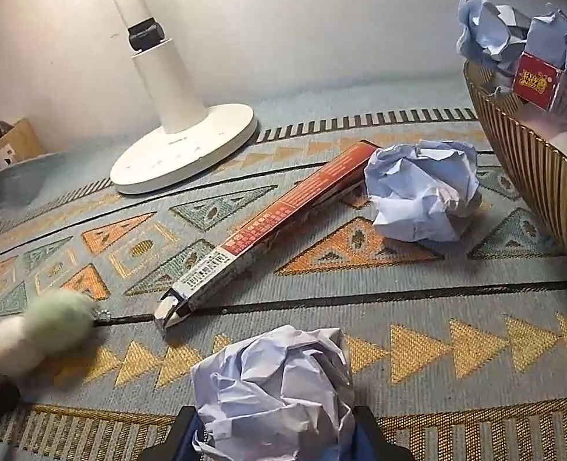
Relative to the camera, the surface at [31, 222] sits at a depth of 38.5 centimetres.
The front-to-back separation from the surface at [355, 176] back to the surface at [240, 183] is 5.0 centimetres.
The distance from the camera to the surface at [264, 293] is 17.8 centimetres.
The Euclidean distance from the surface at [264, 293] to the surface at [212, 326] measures 3.1 centimetres.
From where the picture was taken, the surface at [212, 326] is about 17.0 centimetres away.
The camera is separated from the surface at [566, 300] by 13.0 centimetres.
